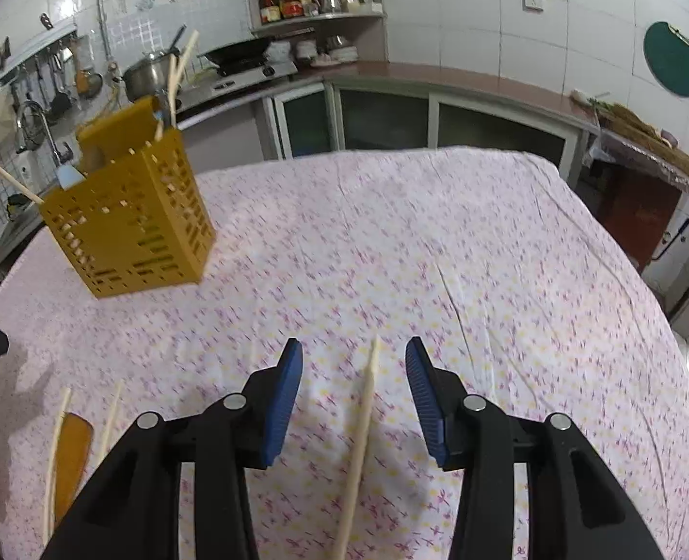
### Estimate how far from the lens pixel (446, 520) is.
It's 11.0 cm away.

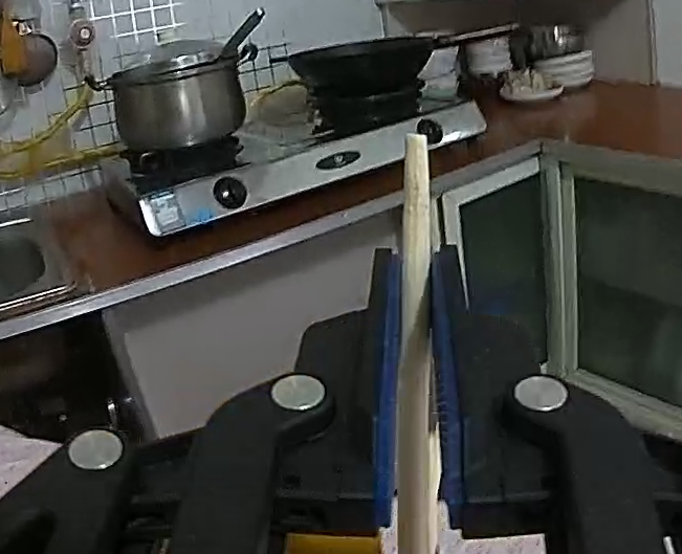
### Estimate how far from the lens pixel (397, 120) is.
It's 121.5 cm away.

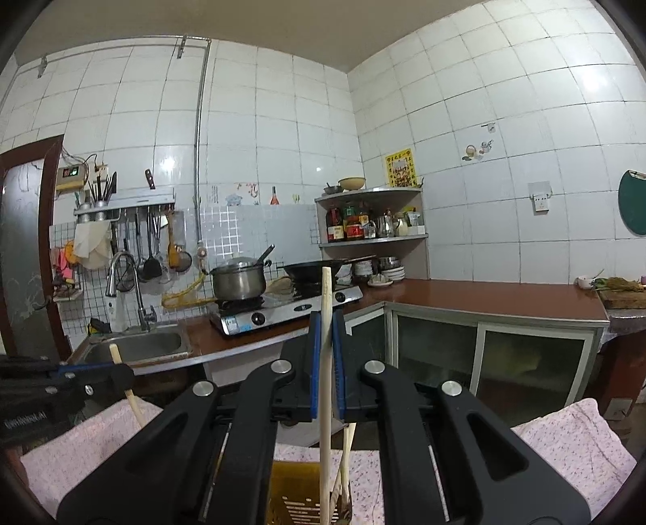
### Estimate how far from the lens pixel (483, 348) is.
It's 82.5 cm away.

